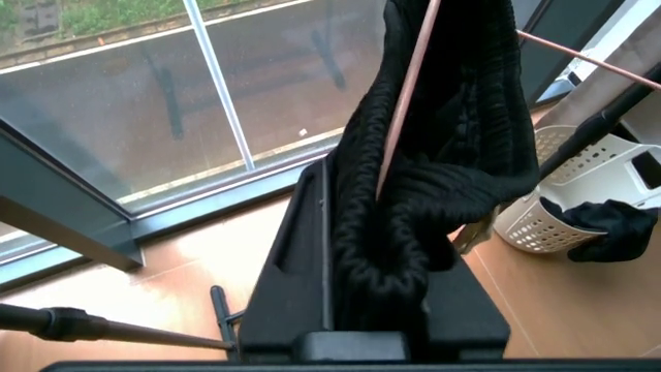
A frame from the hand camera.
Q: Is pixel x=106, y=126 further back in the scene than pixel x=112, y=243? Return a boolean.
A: false
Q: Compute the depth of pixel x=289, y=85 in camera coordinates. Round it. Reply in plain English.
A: Close to 105 cm.
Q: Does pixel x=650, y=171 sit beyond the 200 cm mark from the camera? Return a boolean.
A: false
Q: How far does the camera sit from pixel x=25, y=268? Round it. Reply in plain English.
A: Roughly 118 cm from the viewpoint.
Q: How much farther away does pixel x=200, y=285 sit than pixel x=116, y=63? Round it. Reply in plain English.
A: It's 44 cm farther away.
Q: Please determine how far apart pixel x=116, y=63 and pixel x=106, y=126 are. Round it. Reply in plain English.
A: Approximately 22 cm.
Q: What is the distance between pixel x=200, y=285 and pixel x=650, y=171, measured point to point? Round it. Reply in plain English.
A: They're about 159 cm apart.
